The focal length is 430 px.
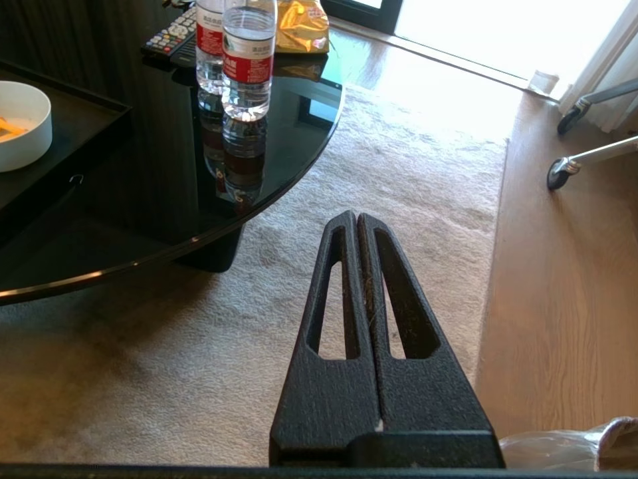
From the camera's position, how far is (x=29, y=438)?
2.251ft

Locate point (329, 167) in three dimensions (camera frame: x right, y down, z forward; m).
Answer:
(0.030, -0.208, 1.244)

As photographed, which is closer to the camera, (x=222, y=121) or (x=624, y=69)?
(x=222, y=121)

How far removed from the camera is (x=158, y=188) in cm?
48.7

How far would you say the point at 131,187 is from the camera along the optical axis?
483 mm

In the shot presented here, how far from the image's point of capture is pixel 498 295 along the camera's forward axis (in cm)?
103.3

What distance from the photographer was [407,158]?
4.360 feet

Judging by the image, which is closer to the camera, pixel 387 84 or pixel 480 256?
pixel 480 256

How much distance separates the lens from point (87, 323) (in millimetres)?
824

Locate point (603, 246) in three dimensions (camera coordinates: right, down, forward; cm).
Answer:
(81.8, 2.0, 121.6)

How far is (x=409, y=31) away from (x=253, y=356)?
1.69 meters

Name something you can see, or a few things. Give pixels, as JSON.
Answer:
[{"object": "bag-lined trash bin", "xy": [621, 446]}]

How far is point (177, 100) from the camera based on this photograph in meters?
0.61

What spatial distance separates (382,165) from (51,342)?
3.060 ft

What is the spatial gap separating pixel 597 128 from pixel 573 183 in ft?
1.42

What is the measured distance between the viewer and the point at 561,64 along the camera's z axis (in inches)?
64.68

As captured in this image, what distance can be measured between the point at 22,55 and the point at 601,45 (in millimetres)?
1676

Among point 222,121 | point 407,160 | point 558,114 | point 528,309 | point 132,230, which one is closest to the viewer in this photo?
point 132,230
